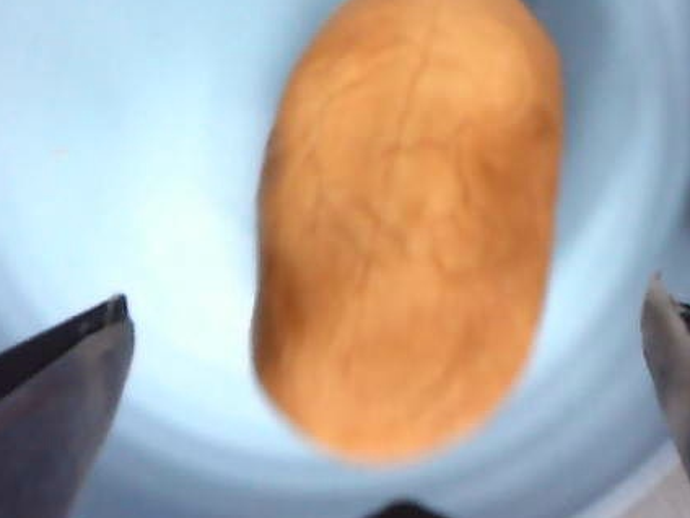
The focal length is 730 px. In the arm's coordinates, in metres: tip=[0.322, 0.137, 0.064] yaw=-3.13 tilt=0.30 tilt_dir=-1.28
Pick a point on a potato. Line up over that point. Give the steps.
Potato: pixel (414, 209)
Spot straight below the gripper: (399, 349)
Gap right in the picture: about 0.002 m
Gap up in the picture: about 0.026 m
Picture right, in the arm's axes = (cos(yaw), sin(yaw)) = (cos(-3.13), sin(-3.13)) = (-1.000, -0.012)
Picture up, in the arm's axes = (-sin(yaw), cos(yaw)) = (0.012, -1.000)
Move = gap right * picture right + gap up * picture up = 0.002 * (-1.000, -0.012) + 0.026 * (0.012, -1.000) = (-0.002, -0.026) m
Goal = tip + move = (0.322, 0.137) + (-0.002, -0.026) = (0.320, 0.111) m
Length of the move = sqrt((-0.002)^2 + (-0.026)^2) = 0.026 m
Already lined up (within 0.02 m)? 0.026 >= 0.02, so no
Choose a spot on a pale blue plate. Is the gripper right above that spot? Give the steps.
Pale blue plate: pixel (56, 30)
Spot straight below the gripper: (399, 349)
Gap right in the picture: about -0.079 m
Gap up in the picture: about 0.057 m
Picture right, in the arm's axes = (cos(yaw), sin(yaw)) = (cos(-3.13), sin(-3.13)) = (-1.000, -0.012)
Picture up, in the arm's axes = (-sin(yaw), cos(yaw)) = (0.012, -1.000)
Move = gap right * picture right + gap up * picture up = -0.079 * (-1.000, -0.012) + 0.057 * (0.012, -1.000) = (0.080, -0.056) m
Goal = tip + move = (0.322, 0.137) + (0.080, -0.056) = (0.402, 0.081) m
Length of the move = sqrt(0.080^2 + (-0.056)^2) = 0.098 m
Lined up (within 0.02 m)? 0.098 >= 0.02, so no
